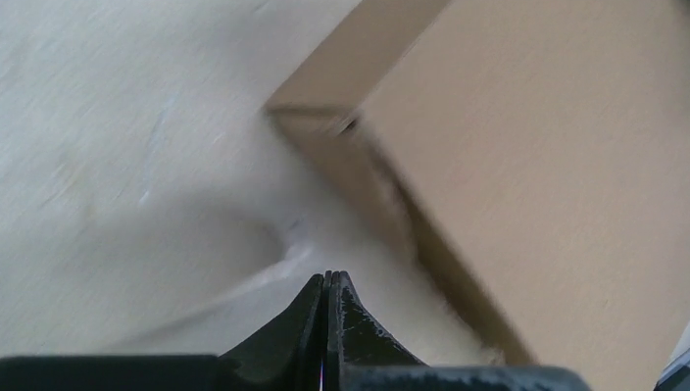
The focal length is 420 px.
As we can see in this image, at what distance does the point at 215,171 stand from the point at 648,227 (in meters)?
0.195

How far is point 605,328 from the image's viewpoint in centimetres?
18.5

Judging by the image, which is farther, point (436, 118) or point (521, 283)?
point (521, 283)

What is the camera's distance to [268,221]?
15.7 cm

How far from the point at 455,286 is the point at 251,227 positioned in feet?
0.264

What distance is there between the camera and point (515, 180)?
0.133 m

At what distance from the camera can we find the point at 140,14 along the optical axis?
0.409 ft

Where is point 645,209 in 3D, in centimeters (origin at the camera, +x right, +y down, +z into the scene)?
(13.8, 0.6, 18.9)

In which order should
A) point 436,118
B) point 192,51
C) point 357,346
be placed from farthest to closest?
point 192,51
point 436,118
point 357,346

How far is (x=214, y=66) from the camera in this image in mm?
138

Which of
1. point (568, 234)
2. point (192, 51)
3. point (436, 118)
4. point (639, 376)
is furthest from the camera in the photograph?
point (639, 376)

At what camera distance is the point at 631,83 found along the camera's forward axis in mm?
161

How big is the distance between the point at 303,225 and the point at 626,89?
0.136 metres

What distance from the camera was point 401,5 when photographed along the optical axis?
130mm

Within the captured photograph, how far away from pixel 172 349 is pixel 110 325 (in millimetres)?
23

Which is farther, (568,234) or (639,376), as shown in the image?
(639,376)

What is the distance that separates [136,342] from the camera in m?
0.140

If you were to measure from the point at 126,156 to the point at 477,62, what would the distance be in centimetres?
10.6

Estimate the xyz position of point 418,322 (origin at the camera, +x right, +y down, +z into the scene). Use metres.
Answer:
(0.037, 0.065, 0.211)

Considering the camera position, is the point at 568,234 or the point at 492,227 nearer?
the point at 492,227

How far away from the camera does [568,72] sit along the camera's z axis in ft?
0.450

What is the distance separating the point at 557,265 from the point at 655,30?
10.0 centimetres

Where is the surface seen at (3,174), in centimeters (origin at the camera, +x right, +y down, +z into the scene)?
(-9.2, -0.5, 11.4)
